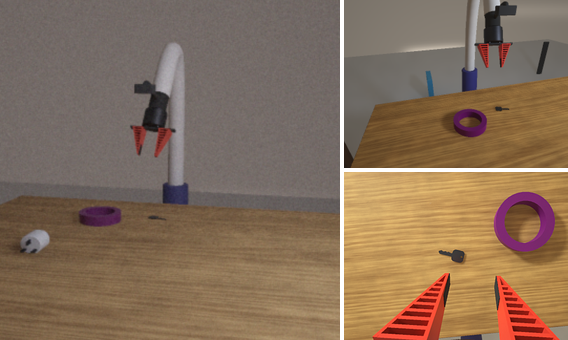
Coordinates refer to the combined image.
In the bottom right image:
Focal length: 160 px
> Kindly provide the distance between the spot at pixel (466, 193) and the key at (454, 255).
A straight line from the spot at pixel (466, 193) to the key at (454, 255) would be 12.2 cm long.
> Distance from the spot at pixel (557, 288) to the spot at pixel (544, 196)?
The vector from the spot at pixel (544, 196) to the spot at pixel (557, 288) has a length of 18.3 cm.
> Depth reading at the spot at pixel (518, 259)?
In this image, the depth of the spot at pixel (518, 259) is roughly 31.2 cm.
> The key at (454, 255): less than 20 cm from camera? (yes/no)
no
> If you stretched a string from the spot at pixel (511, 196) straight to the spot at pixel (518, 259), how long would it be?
The vector from the spot at pixel (511, 196) to the spot at pixel (518, 259) has a length of 11.9 cm.
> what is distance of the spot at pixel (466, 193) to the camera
Relative to the camera, the spot at pixel (466, 193) sits at a depth of 31.5 cm.
